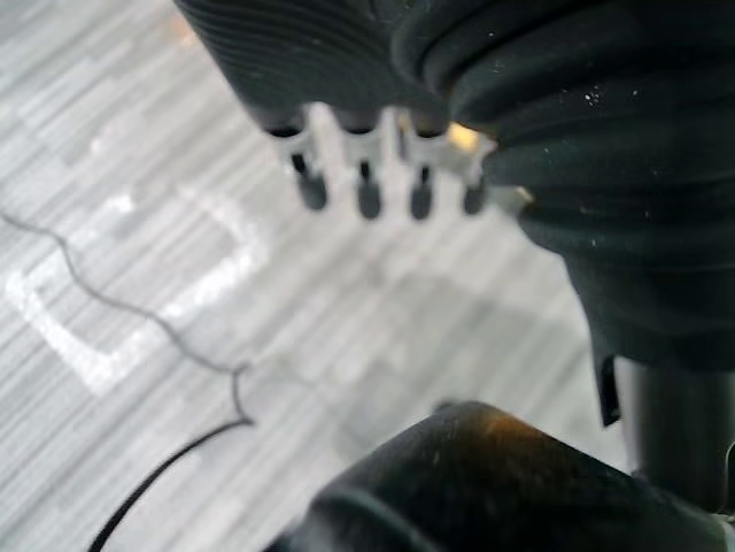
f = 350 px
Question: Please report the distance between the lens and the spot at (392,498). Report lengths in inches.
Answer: about 3 inches

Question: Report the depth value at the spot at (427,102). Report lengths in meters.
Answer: about 0.09 meters

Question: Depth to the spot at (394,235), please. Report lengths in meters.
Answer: about 0.63 meters

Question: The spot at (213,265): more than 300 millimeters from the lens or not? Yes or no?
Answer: yes

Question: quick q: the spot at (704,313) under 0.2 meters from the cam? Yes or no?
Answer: yes

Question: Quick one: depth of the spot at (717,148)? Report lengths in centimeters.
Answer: about 8 centimeters

